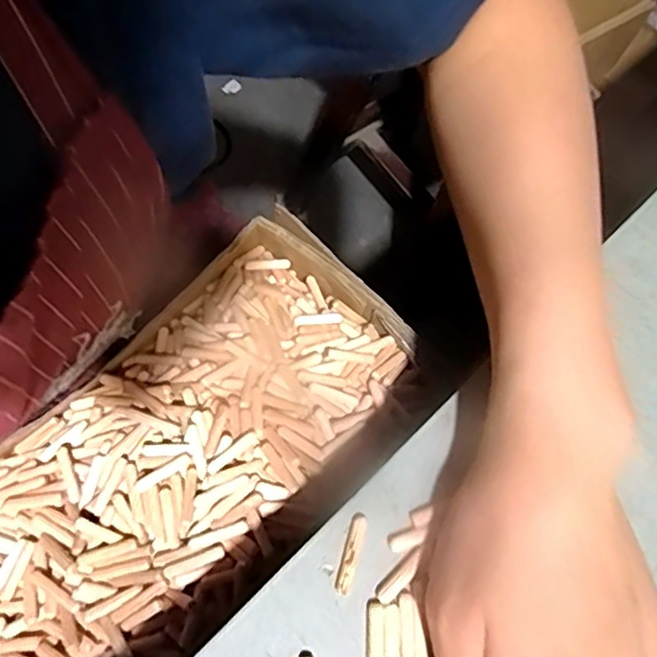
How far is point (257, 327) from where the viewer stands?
14.59 inches

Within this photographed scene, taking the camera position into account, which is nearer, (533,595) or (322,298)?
(533,595)

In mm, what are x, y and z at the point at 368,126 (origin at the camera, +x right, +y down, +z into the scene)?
(66, -340, 1029)

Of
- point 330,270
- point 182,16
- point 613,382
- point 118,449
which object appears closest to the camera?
point 182,16

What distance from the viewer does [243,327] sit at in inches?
14.67

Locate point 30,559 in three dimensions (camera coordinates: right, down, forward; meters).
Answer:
(-0.149, 0.115, 0.323)

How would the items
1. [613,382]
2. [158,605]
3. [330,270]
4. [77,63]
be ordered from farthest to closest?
1. [330,270]
2. [158,605]
3. [613,382]
4. [77,63]

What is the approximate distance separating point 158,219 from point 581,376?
204mm

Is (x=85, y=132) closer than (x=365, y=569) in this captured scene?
Yes

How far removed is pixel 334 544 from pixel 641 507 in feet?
0.436

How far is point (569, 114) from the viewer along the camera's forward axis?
0.861 ft

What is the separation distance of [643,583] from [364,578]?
103 mm

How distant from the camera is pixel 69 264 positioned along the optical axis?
0.775 feet

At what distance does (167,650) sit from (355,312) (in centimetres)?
20.4

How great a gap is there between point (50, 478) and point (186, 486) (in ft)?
0.256

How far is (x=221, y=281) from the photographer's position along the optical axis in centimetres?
39.3

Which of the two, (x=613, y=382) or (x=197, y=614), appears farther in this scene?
(x=197, y=614)

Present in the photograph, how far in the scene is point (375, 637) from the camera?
0.243 metres

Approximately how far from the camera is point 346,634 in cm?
24.4

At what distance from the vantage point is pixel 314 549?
254 mm

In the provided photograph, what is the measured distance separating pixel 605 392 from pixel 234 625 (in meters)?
0.165

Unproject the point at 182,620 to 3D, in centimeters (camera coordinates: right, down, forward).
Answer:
(-6.9, 13.7, 30.4)

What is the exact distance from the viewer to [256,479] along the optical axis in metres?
0.321
